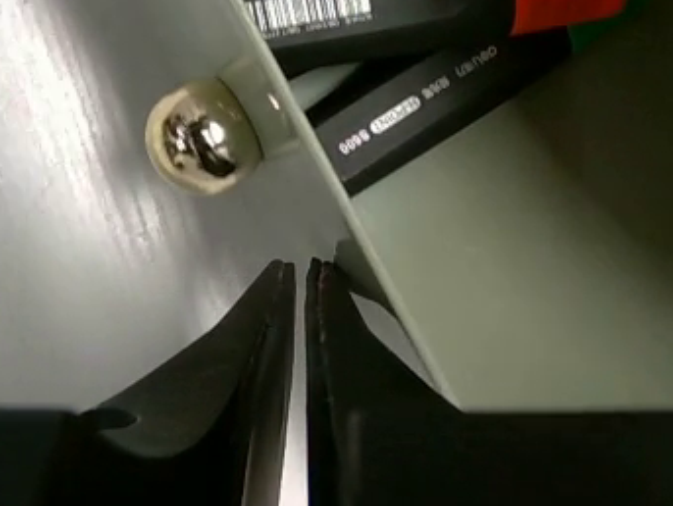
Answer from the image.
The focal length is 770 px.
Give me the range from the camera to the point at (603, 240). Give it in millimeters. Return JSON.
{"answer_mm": 187}
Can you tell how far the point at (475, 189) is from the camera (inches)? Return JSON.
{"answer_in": 7.8}
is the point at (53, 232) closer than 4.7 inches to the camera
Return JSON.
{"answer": false}
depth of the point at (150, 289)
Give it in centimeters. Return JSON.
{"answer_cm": 20.2}
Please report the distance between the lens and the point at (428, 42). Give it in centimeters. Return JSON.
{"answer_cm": 17.4}
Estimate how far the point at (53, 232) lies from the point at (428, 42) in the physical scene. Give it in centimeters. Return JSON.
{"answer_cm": 10.4}
